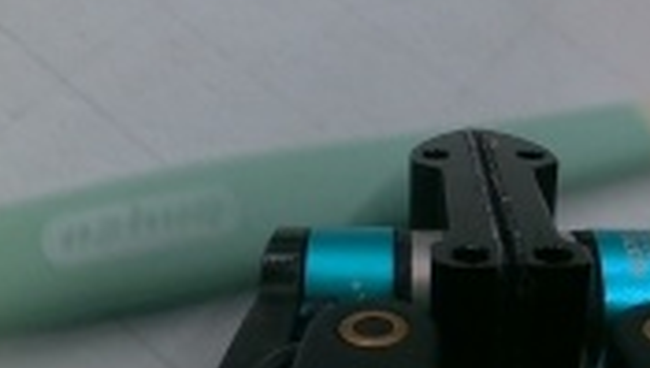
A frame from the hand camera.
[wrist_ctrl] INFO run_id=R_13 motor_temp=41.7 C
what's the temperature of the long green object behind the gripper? can't tell from a photo
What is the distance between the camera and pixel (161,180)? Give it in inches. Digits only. 4.4
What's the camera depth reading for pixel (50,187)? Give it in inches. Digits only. 4.3
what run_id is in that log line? R_13
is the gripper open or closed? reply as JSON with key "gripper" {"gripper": "closed"}
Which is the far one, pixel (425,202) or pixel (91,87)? pixel (91,87)
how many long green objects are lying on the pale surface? There is one long green object.
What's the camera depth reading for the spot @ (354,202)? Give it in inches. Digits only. 3.8
